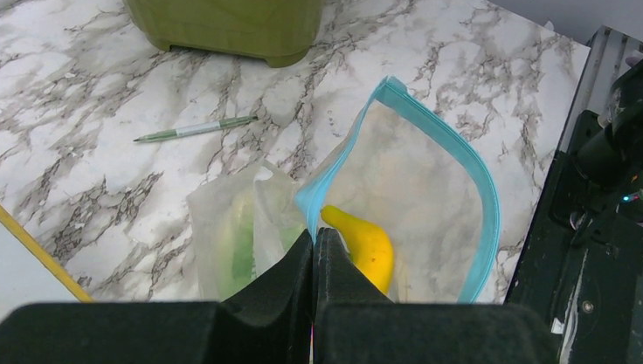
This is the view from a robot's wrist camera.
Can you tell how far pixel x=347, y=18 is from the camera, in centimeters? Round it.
57
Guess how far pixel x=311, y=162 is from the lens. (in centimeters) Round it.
44
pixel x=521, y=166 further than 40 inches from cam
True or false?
false
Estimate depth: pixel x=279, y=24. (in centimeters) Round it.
44
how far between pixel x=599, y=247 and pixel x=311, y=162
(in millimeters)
341
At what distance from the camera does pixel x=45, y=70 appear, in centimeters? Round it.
47
